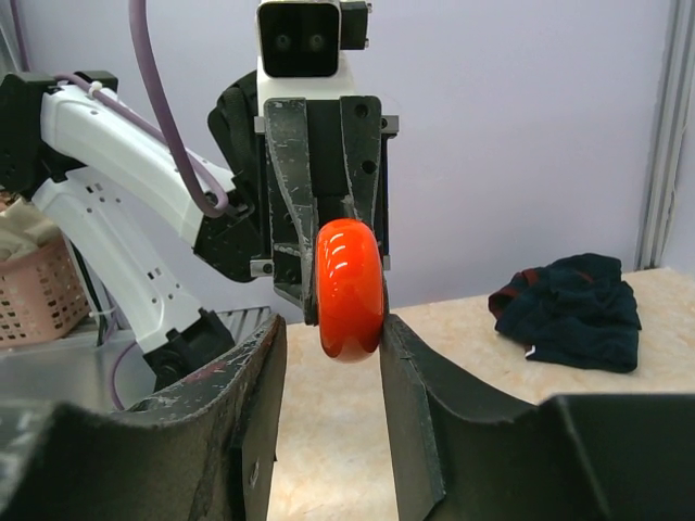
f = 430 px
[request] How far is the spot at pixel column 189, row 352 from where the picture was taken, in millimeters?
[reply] 442 millimetres
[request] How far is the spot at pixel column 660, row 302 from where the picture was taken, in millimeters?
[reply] 657 millimetres
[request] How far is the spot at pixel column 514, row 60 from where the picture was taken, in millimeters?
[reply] 671 millimetres
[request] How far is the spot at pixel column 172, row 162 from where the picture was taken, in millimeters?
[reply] 365 millimetres
